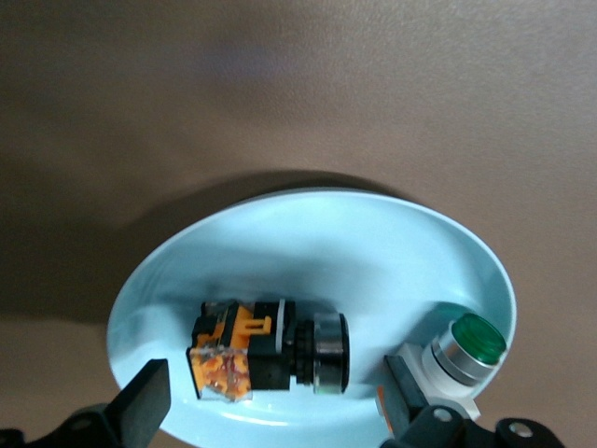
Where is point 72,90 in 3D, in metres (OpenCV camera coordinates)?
(-0.073, -0.044, 0.113)

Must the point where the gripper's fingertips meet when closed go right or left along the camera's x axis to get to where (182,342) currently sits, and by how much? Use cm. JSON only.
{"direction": "left", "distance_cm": 4.8}

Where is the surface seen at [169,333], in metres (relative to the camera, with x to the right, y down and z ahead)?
(-0.063, 0.050, 0.171)

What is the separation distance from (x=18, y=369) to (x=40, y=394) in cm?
2.3

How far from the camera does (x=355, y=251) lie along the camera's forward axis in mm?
155

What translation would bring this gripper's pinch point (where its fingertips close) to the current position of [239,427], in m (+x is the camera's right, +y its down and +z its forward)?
(-0.027, 0.057, 0.049)

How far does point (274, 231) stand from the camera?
0.15m

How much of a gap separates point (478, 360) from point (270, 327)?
9.4 cm

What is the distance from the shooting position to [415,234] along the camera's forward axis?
0.491 feet

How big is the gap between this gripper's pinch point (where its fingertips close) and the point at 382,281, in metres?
0.06

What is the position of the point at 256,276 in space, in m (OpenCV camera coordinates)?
(-0.020, 0.021, 0.160)

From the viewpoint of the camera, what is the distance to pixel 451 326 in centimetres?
17.0

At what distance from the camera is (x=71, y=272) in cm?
15.3

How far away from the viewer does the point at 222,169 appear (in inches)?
5.17

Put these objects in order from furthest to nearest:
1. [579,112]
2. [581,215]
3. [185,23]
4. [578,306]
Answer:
[578,306]
[581,215]
[579,112]
[185,23]

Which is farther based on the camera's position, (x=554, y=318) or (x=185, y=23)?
(x=554, y=318)

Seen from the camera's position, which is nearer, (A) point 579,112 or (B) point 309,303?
(A) point 579,112

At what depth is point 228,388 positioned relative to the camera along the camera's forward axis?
0.509 ft

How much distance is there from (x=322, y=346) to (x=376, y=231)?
0.05 metres

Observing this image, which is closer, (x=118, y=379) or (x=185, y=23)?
(x=185, y=23)

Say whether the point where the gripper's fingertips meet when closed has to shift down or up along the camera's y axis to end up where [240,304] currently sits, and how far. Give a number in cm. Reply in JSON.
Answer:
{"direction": "up", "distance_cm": 2.7}

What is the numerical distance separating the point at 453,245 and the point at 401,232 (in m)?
0.02

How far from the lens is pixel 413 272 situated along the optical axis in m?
0.16

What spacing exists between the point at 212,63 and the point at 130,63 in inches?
0.98

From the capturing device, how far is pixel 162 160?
128 mm

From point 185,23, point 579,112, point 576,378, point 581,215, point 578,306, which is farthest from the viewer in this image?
point 576,378

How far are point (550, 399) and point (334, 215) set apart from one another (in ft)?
0.70
